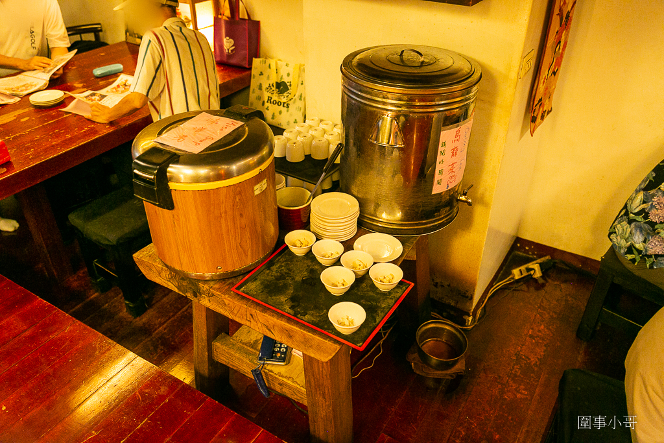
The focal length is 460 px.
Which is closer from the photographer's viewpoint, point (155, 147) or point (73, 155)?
point (155, 147)

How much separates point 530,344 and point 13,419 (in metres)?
2.68

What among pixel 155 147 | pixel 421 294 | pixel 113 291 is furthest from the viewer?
pixel 113 291

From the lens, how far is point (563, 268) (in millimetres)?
3459

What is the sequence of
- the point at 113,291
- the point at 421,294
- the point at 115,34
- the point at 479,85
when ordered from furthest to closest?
the point at 115,34 > the point at 113,291 > the point at 421,294 > the point at 479,85

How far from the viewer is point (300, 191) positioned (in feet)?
7.10

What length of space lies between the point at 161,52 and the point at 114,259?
1.24m

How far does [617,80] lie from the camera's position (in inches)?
109

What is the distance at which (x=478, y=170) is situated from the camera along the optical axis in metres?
2.42

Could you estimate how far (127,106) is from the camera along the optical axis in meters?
2.81

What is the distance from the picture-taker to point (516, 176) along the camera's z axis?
285 cm

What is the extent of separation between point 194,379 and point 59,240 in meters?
1.48

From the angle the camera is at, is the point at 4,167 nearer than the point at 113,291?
Yes

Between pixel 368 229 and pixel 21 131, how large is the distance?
90.9 inches

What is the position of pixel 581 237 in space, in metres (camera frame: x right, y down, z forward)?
(1.83, 0.12, 3.36)

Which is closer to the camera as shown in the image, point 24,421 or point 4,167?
point 24,421

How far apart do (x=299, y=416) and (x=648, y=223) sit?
2085 mm

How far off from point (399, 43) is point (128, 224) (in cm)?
185

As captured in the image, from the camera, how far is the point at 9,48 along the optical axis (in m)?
3.86

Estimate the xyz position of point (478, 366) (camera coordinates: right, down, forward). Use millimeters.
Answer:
(867, 861, 2717)

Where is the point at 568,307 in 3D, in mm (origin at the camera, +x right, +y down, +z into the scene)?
(1612, 588, 3125)

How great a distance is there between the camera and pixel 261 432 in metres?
1.74

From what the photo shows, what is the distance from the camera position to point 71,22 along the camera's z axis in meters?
5.85
